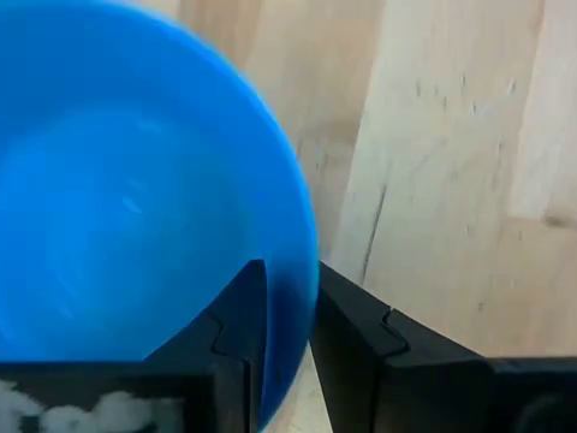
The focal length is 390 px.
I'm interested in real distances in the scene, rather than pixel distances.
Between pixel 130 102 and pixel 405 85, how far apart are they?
87mm

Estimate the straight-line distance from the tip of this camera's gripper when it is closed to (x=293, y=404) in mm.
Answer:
41

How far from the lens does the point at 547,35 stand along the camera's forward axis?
0.124m

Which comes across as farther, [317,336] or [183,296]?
[183,296]

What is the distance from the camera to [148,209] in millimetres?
129

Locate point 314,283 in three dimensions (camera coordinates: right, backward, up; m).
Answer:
(0.006, -0.092, -0.015)

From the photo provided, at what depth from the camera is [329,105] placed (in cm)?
13.2

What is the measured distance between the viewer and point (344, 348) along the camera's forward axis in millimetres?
78

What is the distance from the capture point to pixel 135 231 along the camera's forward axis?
0.129 meters

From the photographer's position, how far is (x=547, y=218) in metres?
0.116

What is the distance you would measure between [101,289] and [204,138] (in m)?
0.063

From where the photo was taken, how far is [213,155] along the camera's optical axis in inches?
4.74

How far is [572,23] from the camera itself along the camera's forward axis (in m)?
0.123

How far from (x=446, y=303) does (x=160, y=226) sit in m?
0.092

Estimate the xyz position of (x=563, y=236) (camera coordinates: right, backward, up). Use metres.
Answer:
(0.076, -0.115, -0.006)

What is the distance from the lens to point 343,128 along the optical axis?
0.427ft

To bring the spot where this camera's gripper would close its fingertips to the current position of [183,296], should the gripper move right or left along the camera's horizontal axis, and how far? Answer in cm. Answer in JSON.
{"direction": "left", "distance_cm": 3.7}

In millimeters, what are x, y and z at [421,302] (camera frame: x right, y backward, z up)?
(39, -119, -25)

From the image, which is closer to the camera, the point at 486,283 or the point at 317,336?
the point at 317,336

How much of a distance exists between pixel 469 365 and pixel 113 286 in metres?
0.117

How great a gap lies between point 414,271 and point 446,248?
1.1cm

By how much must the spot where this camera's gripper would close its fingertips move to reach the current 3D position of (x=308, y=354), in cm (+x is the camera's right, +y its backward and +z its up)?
(0.5, -1.1, -2.4)

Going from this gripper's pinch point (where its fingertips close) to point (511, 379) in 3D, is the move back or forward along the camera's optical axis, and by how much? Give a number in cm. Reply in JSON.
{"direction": "back", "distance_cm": 7.2}

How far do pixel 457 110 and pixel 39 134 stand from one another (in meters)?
0.133
